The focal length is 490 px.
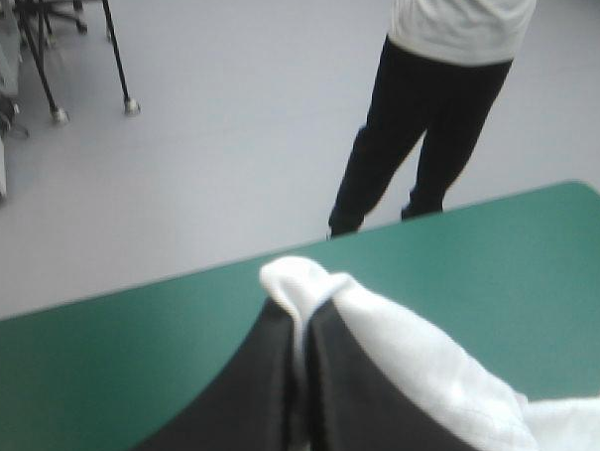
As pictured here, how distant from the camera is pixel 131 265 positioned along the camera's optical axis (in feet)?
6.198

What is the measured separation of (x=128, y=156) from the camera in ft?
7.848

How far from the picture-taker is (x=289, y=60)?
314.5cm

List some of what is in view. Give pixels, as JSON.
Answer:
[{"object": "T-shirt", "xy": [402, 356]}]

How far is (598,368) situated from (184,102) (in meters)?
2.492

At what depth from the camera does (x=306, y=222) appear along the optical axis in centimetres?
207.2

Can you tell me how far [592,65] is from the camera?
3240 mm

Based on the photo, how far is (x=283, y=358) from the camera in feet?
0.291

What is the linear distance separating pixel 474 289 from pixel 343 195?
3.338ft

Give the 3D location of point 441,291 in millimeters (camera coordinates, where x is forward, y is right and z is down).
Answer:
(761, 217, 101)

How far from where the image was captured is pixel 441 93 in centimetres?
133.7

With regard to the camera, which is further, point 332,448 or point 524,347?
point 524,347

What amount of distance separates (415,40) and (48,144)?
77.16 inches

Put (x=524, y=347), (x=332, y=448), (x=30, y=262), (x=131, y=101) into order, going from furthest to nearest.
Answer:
(x=131, y=101)
(x=30, y=262)
(x=524, y=347)
(x=332, y=448)

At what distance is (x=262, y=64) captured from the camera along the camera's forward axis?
10.144ft

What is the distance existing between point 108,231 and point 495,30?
1.588 m

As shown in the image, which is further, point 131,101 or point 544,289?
point 131,101

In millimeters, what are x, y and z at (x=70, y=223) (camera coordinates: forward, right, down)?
(2052, -951, -12)
